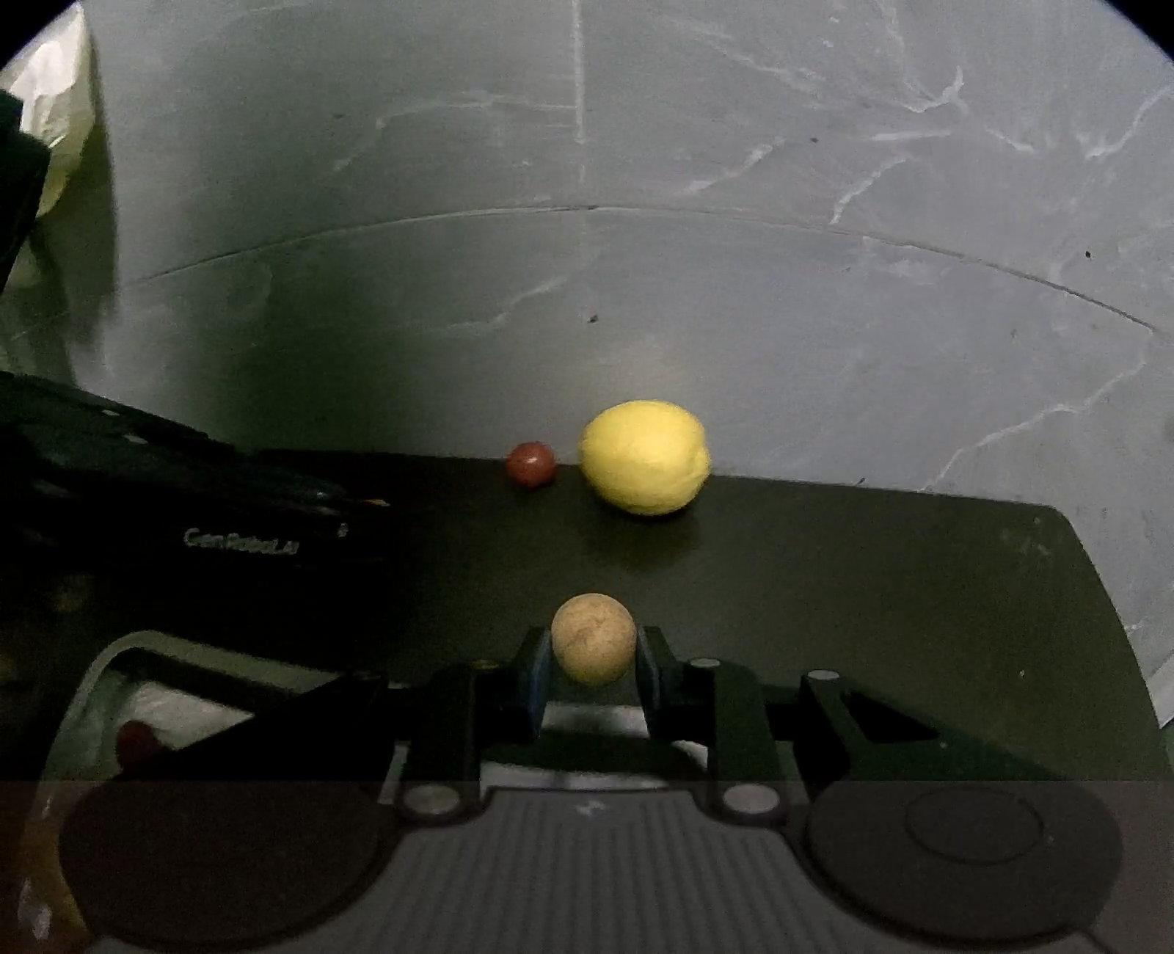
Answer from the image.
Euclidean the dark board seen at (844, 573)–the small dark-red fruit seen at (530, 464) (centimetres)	15
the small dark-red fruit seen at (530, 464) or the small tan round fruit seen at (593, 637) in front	small tan round fruit
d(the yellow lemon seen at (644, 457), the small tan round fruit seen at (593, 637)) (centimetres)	11
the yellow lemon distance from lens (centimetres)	22
